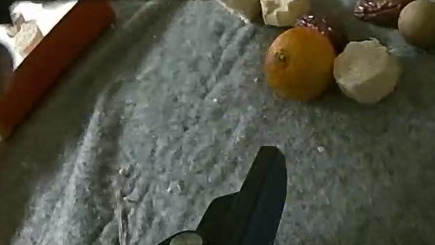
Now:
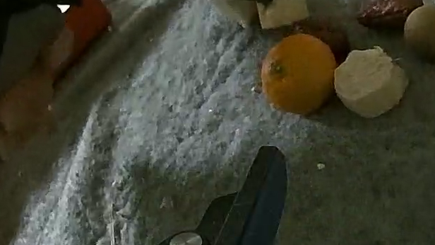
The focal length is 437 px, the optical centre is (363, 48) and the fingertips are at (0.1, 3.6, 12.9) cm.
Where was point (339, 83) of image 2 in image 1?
[338, 72]
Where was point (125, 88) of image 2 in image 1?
[130, 81]
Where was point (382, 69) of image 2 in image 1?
[378, 58]
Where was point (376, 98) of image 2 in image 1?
[373, 85]
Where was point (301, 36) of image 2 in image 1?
[301, 28]
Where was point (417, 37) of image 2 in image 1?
[411, 30]
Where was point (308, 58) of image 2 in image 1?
[308, 48]
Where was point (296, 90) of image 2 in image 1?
[298, 79]
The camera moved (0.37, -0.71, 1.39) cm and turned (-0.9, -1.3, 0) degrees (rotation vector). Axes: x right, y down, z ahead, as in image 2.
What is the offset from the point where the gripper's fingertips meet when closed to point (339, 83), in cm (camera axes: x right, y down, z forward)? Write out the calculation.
Same point in image 1: (338, 72)
Lens distortion: small
Corrected for the turn = (338, 72) rotated by (0.9, 1.3, 0) degrees = (348, 65)
Disparity in y = 65 - 83 = -18 px
Pixels from centre = 65 - 48 = 17 px
Depth = (focal length * move down - pixels from centre * move ahead) / disparity = (437 * (-0.71) - 17 * 1.39) / (-18) = (-310.27 - 23.63) / (-18) = -333.9 / (-18) = 18.5 cm
Right of the camera = (x - centre x) * depth / focal length = (339 - 363) * 18.5 / 437 = -1.0 cm
Down from the camera = (y - centre y) * depth / focal length = (83 - 48) * 18.5 / 437 = 1.5 cm
Offset = (right, down, depth) - fingertips = (-1.0, 1.5, 18.5) - (0.1, 3.6, 12.9) = (-1.1, -2.1, 5.6) cm
Is that point where the fingertips would close? no
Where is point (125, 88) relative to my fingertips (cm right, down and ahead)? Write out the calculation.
Same point in image 1: (130, 81)
Lens distortion: too large to triangulate
Depth by eye: about 23.2 cm
Right of the camera: about -14.2 cm
Down from the camera: about 2.4 cm
Offset = (right, down, depth) - fingertips = (-14.2, 2.4, 23.2) - (0.1, 3.6, 12.9) = (-14.3, -1.2, 10.3) cm
Is that point where the fingertips would close? no
